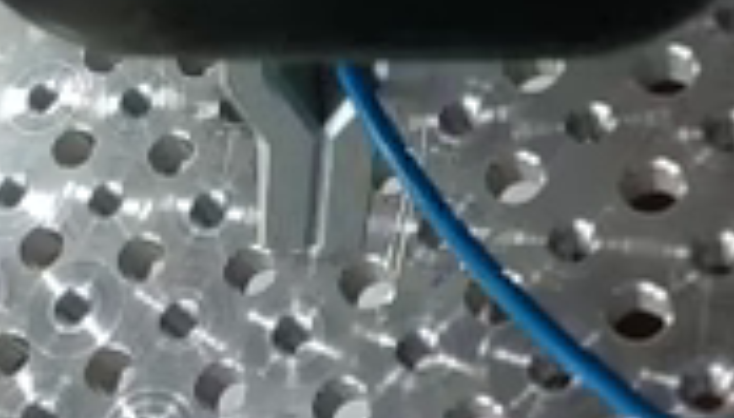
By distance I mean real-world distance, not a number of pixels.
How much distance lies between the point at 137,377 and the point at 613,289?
0.08 meters

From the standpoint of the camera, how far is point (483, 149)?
208mm

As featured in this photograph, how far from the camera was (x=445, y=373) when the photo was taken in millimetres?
196

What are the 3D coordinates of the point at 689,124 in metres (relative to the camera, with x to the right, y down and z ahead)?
(0.048, -0.013, 0.201)

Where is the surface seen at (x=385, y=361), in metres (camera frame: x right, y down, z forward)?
(0.003, 0.023, 0.200)

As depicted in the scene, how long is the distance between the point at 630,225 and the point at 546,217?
0.01 meters

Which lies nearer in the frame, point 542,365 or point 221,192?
point 542,365

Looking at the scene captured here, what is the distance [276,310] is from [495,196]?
39 mm

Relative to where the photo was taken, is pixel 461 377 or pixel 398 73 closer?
pixel 461 377

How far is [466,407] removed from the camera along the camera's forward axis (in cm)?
19.4

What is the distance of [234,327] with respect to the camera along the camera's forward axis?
0.683 feet

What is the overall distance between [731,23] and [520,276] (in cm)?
5.2

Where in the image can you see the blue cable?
(571, 365)

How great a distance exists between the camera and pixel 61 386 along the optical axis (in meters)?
0.21

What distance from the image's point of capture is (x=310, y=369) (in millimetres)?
202

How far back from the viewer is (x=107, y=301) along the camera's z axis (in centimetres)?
21.6

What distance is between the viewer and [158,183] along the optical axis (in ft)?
0.73
